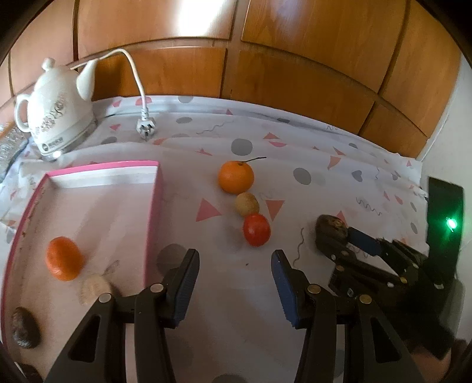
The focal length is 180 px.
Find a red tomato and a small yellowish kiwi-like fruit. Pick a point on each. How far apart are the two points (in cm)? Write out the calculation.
Red tomato: at (256, 228), depth ≈ 15.9 cm
Small yellowish kiwi-like fruit: at (246, 204), depth ≈ 17.7 cm
Gap across the image ≈ 2.3 cm
Depth gap = 17.7 - 15.9 = 1.8 cm
Total distance = √(gap across the image² + depth gap²) = √(2.3² + 1.8²) = 2.9 cm
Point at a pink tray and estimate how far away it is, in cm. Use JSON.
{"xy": [107, 206], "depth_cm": 16.1}
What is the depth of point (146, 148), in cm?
20.6
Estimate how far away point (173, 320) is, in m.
0.060
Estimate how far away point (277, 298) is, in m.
0.140
